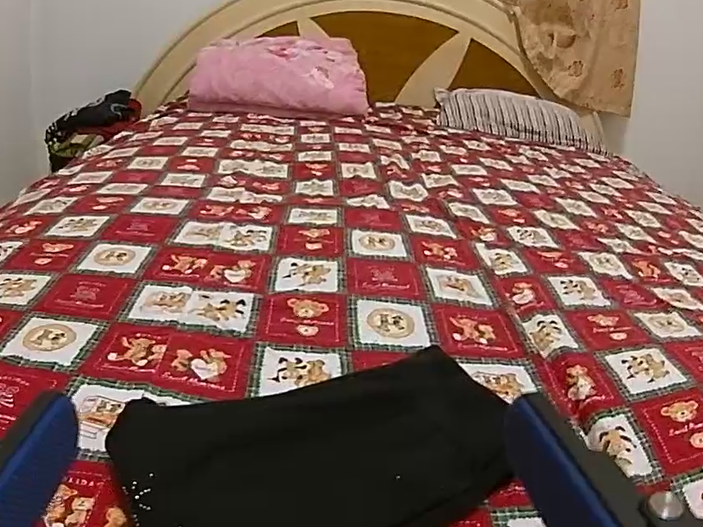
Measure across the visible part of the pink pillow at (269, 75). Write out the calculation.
True size ≈ 56.1 cm
Edges: (191, 74), (364, 77)
Size in pixels = sqrt((364 - 191)^2 + (77 - 74)^2) = 173 px
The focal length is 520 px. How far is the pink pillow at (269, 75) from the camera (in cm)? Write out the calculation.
Distance = focal length * true size / size in pixels = 520 * 56.1 / 173 = 168.6 cm
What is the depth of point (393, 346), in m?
0.51
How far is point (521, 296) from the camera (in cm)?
61.0
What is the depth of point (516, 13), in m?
1.75
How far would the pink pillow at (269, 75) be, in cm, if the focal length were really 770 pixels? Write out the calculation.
Distance = focal length * true size / size in pixels = 770 * 56.1 / 173 = 249.7 cm
